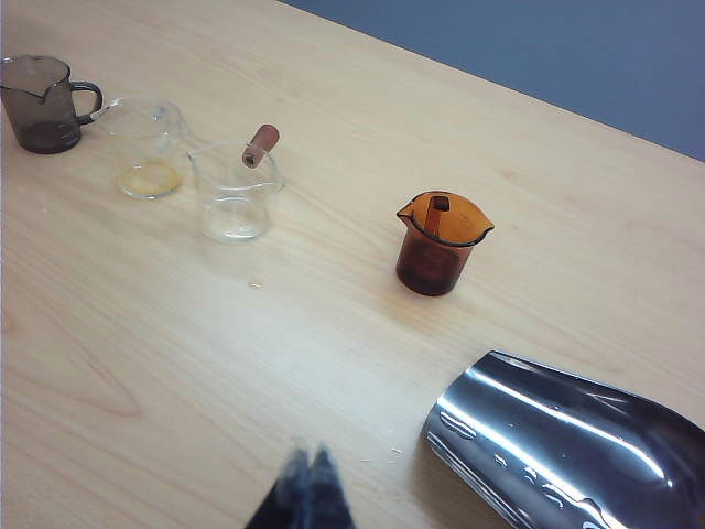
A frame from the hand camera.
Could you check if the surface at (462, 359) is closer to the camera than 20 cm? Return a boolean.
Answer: false
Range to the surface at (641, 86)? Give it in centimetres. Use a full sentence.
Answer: The range from the camera to the surface at (641, 86) is 59.6 cm.
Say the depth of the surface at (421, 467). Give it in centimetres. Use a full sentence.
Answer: The camera is separated from the surface at (421, 467) by 29.6 cm.
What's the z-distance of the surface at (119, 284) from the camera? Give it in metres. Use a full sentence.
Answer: Along the camera's viewing axis, the surface at (119, 284) is 0.350 m out.
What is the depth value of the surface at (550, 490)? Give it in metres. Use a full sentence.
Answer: The surface at (550, 490) lies at roughly 0.285 m from the camera.
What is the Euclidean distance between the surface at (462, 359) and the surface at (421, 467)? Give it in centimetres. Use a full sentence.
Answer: The 3D distance between the surface at (462, 359) and the surface at (421, 467) comes to 8.6 cm.
